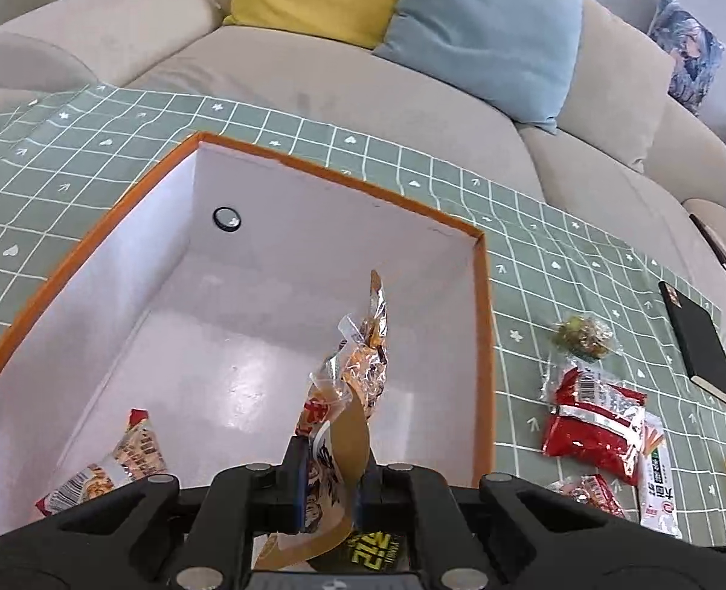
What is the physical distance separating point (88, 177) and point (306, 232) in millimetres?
255

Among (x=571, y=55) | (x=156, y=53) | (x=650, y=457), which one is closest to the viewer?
(x=650, y=457)

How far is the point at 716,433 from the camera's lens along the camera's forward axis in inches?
17.51

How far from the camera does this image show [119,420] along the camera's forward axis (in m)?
0.246

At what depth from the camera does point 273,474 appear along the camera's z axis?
0.099 metres

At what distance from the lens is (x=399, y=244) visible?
324mm

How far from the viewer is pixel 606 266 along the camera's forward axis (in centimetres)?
60.5

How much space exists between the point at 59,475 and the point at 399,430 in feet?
0.748

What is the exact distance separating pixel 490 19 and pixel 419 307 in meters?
0.827

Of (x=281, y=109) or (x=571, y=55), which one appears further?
(x=571, y=55)

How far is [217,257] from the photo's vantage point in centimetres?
35.8

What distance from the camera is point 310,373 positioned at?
31.8 centimetres

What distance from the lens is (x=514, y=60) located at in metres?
0.870

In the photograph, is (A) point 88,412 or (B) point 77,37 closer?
(A) point 88,412

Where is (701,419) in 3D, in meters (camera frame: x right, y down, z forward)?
(0.446, 0.146, 0.449)

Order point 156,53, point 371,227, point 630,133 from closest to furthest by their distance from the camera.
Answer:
point 371,227 < point 156,53 < point 630,133

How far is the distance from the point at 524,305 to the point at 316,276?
237mm

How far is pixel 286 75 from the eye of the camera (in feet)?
2.257

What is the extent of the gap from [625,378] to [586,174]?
0.553m

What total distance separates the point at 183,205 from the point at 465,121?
2.060ft

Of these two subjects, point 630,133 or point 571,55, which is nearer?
point 571,55

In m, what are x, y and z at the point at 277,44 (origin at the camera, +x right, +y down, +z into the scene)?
(-0.162, -0.510, 0.802)

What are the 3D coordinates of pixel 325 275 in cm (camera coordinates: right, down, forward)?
(-2.9, -1.5, 35.6)
